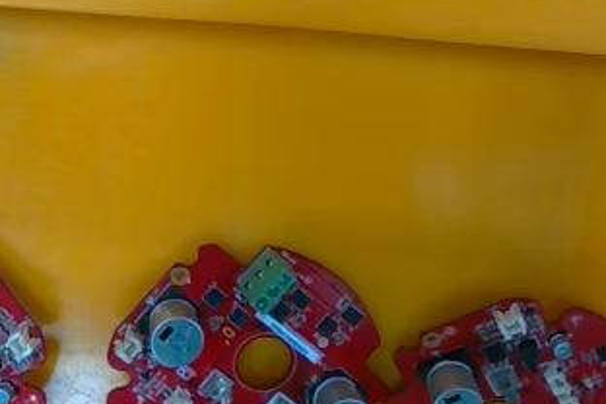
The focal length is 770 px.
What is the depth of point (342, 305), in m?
0.25
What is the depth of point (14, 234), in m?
0.24
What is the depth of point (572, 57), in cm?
23.4
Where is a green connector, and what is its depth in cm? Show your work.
Pixel: (267, 280)
Edges: (246, 302), (286, 262)
Span in the image = √((286 − 246)² + (302 − 262)²) = 57 px
Real span ≈ 1.8 cm
Depth = focal length × real span / span in the image = 770 × 1.8 / 57 = 24.3 cm
